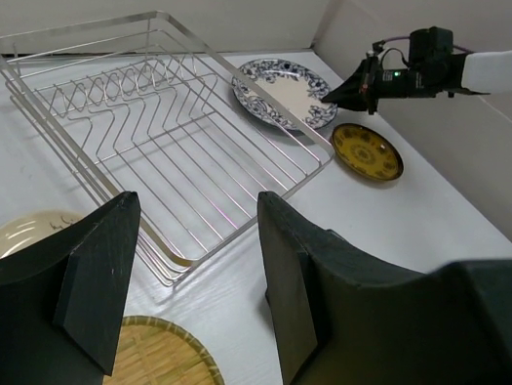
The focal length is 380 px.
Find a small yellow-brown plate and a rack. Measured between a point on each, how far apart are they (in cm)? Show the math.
Small yellow-brown plate: at (361, 148), depth ≈ 76.4 cm
Rack: at (127, 96), depth ≈ 66.8 cm
Difference in the image plane ≈ 45.7 cm
Depth difference = 76.4 − 66.8 = 9.6 cm
Distance = √(difference in the image plane² + depth difference²) = √(45.7² + 9.6²) = 46.7 cm
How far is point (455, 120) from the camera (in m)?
0.790
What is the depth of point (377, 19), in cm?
88.9
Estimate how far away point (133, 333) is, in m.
0.390
